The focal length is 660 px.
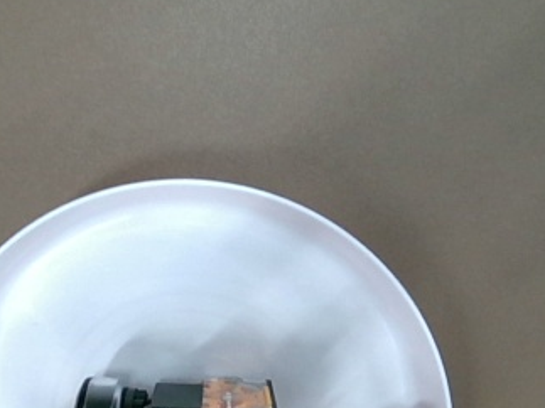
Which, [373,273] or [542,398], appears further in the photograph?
[542,398]

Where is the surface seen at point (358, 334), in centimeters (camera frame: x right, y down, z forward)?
(3.1, 4.7, 23.6)

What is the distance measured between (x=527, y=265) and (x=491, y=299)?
0.057 ft

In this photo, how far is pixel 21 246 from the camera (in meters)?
0.213

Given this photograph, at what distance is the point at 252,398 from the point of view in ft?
0.719

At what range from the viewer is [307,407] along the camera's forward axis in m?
0.239

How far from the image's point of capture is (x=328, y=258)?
0.753ft

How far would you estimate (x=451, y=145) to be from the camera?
9.33 inches

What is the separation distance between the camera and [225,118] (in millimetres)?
231

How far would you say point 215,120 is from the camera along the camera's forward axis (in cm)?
23.1

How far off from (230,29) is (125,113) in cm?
4.6

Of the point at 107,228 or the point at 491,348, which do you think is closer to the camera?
the point at 107,228

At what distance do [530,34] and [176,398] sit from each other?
17.3cm

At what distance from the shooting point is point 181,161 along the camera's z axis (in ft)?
0.760

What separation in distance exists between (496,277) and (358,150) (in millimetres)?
68

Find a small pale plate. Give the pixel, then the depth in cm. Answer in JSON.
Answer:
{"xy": [179, 277], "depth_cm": 23.1}

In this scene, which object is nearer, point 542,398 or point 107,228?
point 107,228

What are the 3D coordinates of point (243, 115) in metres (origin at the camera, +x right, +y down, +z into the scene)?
(-0.011, -0.031, 0.232)
